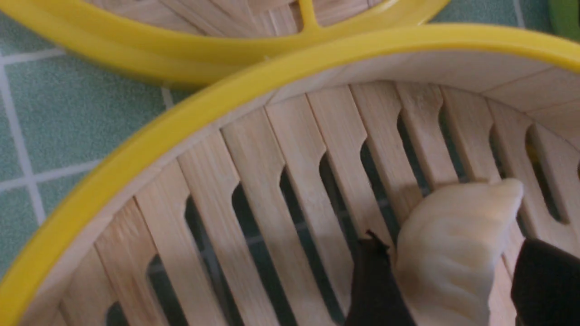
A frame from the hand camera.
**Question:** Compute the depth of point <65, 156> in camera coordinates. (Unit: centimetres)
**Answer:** About 13.2 cm.

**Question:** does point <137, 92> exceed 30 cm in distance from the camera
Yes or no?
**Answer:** No.

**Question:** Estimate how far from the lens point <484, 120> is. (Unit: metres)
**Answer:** About 0.134 m.

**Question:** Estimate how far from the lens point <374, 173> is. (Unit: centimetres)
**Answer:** About 13.3 cm.

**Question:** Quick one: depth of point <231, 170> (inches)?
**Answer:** About 4.8 in.

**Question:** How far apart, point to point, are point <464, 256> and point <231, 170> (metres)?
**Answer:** About 0.069 m.

